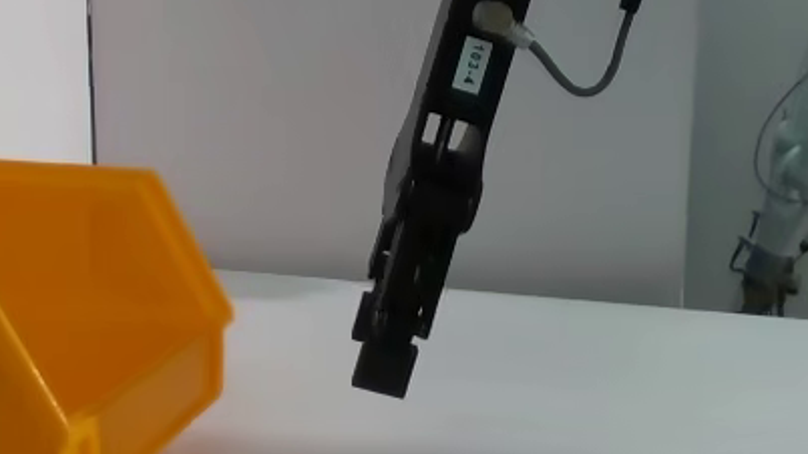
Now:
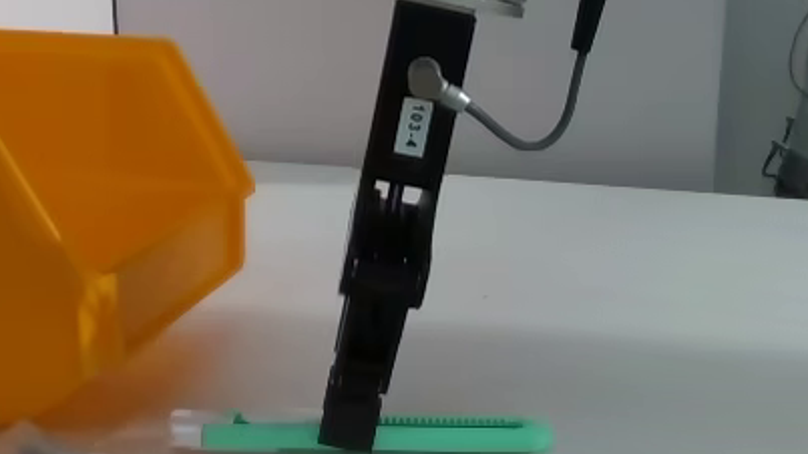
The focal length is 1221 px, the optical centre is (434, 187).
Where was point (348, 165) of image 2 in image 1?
[323, 276]
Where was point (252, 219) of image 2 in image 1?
[230, 345]
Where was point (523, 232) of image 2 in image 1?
[497, 350]
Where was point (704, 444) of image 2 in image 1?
out of view
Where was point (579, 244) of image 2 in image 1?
[552, 364]
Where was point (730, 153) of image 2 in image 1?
[698, 247]
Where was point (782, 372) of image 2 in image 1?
out of view
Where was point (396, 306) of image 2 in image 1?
moved
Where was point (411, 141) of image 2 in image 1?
moved
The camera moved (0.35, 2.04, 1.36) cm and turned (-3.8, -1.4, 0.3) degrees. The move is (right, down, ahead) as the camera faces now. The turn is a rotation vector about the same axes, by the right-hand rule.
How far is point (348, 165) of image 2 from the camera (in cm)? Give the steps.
Match in image 1: (323, 276)
Lens distortion: small
With the camera's turn undone = (323, 276) rotated by (3.8, 1.4, -0.3) degrees = (354, 195)
Disparity in y = 195 - 165 = 30 px
Pixels from centre = 195 - 187 = 8 px
Depth = (focal length * move down - pixels from centre * move ahead) / disparity = (1221 * 2.04 - 8 * 1.36) / 30 = (2490.84 - 10.88) / 30 = 2479.96 / 30 = 82.7 cm
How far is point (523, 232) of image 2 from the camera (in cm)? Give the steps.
Match in image 1: (497, 350)
Lens distortion: small
With the camera's turn undone = (497, 350) rotated by (3.8, 1.4, -0.3) degrees = (527, 268)
Disparity in y = 268 - 232 = 36 px
Pixels from centre = 268 - 187 = 81 px
Depth = (focal length * move down - pixels from centre * move ahead) / disparity = (1221 * 2.04 - 81 * 1.36) / 36 = (2490.84 - 110.16) / 36 = 2380.68 / 36 = 66.1 cm
